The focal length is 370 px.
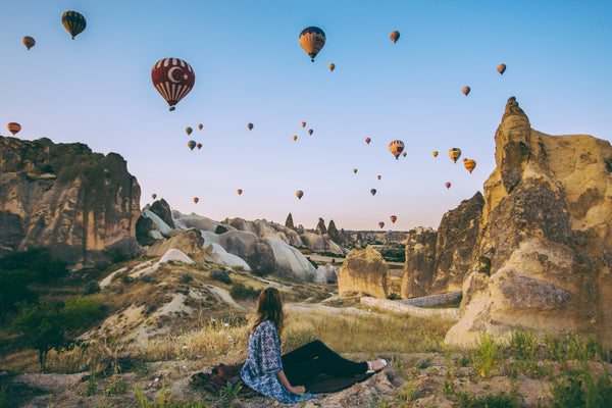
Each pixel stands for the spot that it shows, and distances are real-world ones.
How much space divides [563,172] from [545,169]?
1.36 feet

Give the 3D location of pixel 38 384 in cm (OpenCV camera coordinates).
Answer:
(-387, 260, 530)

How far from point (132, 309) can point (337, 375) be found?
1811 centimetres

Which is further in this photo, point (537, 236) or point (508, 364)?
point (537, 236)

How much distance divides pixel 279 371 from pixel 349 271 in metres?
21.6

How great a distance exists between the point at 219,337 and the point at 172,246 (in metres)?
34.6

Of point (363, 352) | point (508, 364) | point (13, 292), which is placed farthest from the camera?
point (13, 292)

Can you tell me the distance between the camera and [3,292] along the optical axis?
85.6 feet

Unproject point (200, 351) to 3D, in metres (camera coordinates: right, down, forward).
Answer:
(-2.13, 2.98, 7.41)

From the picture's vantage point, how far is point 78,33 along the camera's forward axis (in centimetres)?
2731

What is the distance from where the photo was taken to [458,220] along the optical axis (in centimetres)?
2244

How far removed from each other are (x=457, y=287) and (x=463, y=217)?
4.21 metres

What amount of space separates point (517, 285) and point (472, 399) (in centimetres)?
456

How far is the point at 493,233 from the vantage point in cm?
910

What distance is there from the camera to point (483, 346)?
4.80 m

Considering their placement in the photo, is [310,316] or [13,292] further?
[13,292]

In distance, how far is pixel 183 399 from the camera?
172 inches

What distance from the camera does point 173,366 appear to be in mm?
6086

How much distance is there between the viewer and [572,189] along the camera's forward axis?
826 centimetres

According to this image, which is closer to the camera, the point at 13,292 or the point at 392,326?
the point at 392,326

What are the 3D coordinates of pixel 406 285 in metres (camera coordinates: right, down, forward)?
(6.62, 5.35, 24.19)

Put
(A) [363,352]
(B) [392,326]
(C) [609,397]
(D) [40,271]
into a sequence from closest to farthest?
(C) [609,397], (A) [363,352], (B) [392,326], (D) [40,271]

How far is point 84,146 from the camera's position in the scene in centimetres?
5041
